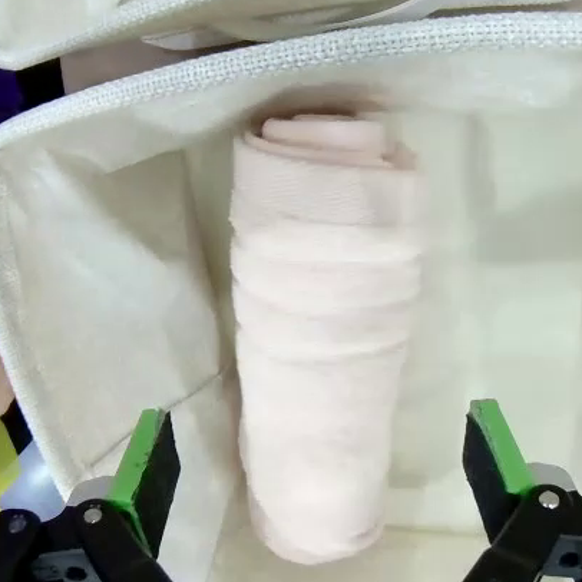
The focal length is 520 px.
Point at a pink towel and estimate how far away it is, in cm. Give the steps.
Location: (323, 353)
Endpoints: (235, 339), (409, 339)
Apparent size = 409 - 235 = 174 px
Physical size ≈ 7.1 cm
Distance = focal length × physical size / apparent size = 520 × 7.1 / 174 = 21.2 cm
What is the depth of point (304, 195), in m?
0.17
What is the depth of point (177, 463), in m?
0.13
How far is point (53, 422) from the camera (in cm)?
17.5
